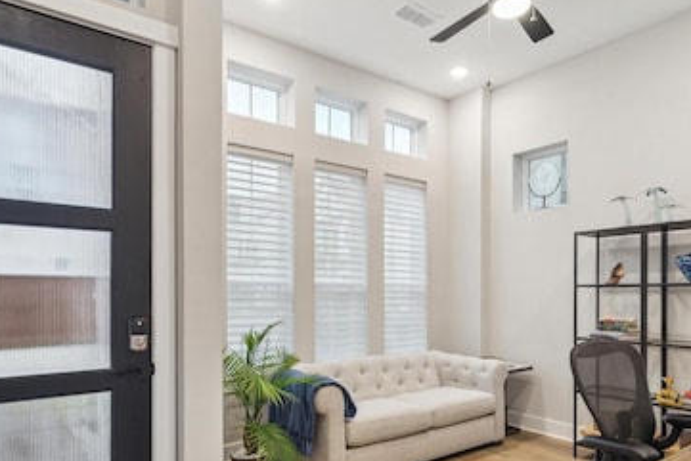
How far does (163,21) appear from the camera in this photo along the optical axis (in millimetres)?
2610

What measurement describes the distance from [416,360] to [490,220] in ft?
5.46

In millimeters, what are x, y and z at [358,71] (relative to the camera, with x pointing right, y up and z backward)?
(151, 1460, -4863)

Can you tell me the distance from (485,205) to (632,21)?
1.93 meters

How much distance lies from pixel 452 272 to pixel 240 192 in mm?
2447

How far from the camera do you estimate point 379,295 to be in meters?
4.67

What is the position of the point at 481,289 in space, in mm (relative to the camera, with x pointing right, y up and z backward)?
(1406, -631, -4876)

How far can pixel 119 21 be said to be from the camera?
248 cm

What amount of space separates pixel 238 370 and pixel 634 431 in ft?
7.76

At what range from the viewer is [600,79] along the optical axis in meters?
4.31

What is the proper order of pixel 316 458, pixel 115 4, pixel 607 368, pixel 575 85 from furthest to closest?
pixel 575 85 > pixel 316 458 > pixel 115 4 > pixel 607 368

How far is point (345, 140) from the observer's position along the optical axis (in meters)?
4.73

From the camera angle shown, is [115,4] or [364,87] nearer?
[115,4]

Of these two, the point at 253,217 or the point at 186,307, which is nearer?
the point at 186,307

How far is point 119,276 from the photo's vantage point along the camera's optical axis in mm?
2346

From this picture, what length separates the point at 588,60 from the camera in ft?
14.5

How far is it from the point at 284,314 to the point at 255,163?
1291mm

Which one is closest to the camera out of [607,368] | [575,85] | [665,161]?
[607,368]

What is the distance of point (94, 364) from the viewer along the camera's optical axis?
2268 millimetres

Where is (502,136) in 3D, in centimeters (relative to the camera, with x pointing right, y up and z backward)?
(162, 92, -504)

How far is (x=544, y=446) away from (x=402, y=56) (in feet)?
12.1

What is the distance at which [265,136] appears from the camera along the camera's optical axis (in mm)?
4228

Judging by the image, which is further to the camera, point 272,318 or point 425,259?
point 425,259
